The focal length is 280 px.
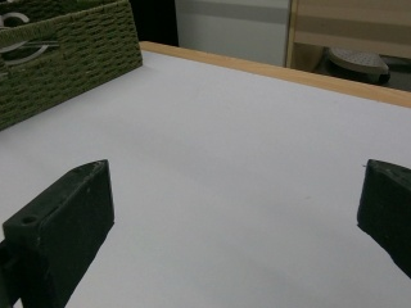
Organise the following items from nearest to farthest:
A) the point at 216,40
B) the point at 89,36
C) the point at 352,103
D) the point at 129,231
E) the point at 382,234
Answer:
the point at 382,234
the point at 129,231
the point at 352,103
the point at 89,36
the point at 216,40

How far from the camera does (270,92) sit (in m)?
0.428

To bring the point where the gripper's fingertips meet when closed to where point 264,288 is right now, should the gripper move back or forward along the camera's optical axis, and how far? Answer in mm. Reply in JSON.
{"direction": "forward", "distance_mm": 86}

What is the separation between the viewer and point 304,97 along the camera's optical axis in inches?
16.10

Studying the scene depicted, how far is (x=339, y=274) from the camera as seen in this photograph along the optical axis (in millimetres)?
201

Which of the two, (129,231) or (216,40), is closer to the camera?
(129,231)

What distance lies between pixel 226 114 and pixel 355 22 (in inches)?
46.76

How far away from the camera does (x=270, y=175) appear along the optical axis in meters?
0.288

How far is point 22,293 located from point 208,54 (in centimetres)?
61.8

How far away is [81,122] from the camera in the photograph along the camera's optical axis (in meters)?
0.402

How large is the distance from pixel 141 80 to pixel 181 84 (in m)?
0.079

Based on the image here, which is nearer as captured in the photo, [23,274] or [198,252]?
[23,274]

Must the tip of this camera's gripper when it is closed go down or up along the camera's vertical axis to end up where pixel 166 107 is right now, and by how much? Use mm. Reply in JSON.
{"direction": "up", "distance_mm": 76}

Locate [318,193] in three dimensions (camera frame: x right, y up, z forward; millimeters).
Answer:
(108, -37, 264)

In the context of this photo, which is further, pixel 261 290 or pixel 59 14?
pixel 59 14

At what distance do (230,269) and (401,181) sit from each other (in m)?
0.160

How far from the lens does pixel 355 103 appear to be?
0.384 metres

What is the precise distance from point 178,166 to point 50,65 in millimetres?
276

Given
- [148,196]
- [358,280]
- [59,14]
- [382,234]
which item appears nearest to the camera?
[382,234]

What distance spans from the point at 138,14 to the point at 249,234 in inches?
58.71

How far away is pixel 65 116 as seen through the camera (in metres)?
0.422

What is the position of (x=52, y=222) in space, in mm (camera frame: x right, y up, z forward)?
(-34, -16, 63)

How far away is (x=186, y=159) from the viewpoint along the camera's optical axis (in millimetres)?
319

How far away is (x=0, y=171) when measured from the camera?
1.084ft

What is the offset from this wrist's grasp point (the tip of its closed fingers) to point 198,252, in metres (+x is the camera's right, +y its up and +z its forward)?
(-0.016, -0.073, 0.114)

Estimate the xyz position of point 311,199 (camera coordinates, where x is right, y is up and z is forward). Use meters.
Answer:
(0.099, -0.043, 0.258)

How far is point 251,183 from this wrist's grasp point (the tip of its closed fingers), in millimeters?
176
